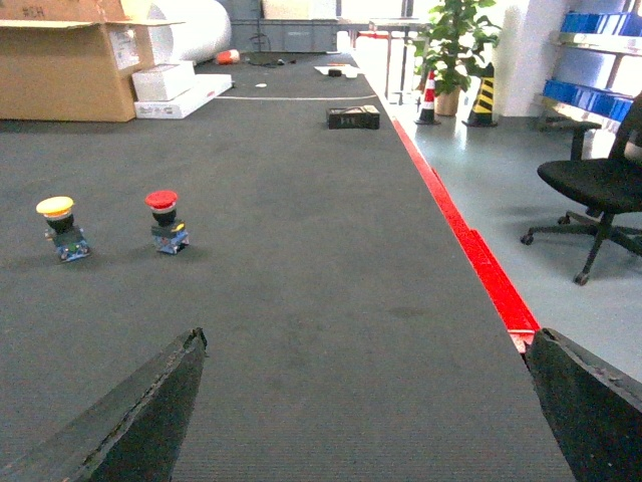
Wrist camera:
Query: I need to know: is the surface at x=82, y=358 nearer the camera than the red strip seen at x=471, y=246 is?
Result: Yep
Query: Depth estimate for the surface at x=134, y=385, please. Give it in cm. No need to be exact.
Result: 8 centimeters
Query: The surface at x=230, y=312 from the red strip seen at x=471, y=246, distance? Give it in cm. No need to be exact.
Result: 36 centimeters
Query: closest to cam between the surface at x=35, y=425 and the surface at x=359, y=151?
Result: The surface at x=35, y=425
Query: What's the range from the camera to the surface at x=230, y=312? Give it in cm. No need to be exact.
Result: 44 centimeters
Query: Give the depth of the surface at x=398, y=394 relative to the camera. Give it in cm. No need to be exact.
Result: 35 centimeters
